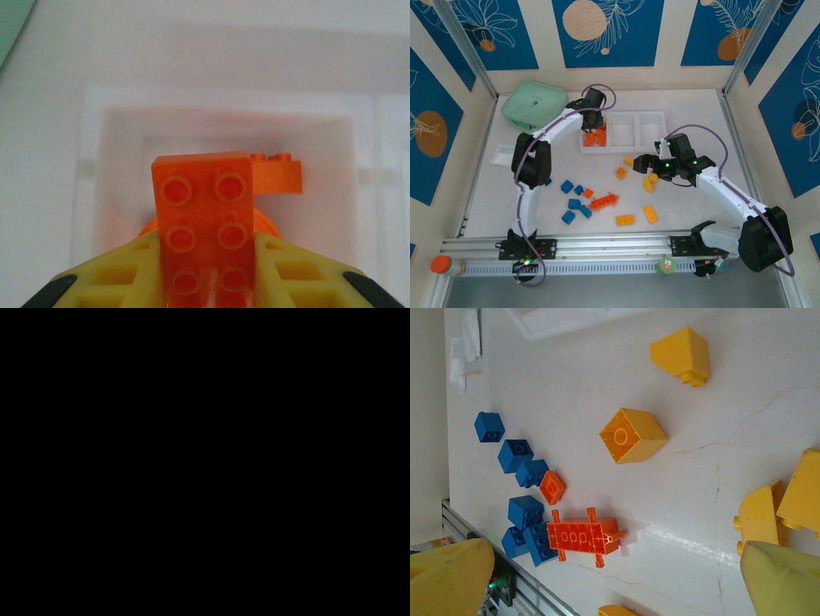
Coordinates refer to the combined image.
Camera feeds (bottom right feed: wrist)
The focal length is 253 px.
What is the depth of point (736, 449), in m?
0.18
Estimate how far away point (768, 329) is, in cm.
16.1
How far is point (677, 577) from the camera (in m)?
0.22
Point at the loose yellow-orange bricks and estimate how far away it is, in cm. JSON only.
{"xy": [759, 516], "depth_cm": 14.3}
